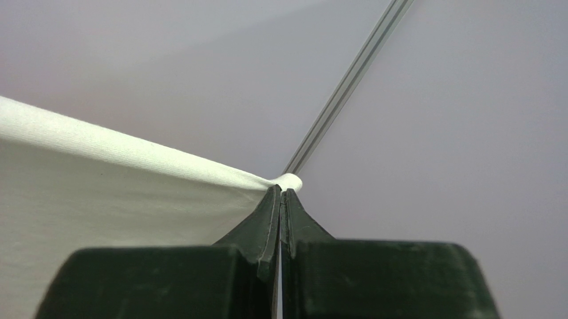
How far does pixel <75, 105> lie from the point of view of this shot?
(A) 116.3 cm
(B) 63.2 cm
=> B
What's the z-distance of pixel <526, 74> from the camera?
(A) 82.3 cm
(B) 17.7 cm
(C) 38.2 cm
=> C
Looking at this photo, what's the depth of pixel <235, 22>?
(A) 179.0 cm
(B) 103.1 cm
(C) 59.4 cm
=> C
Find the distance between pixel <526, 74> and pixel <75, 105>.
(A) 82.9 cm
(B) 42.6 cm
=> A
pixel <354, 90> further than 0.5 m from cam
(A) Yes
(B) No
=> A
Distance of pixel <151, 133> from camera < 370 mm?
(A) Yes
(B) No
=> B
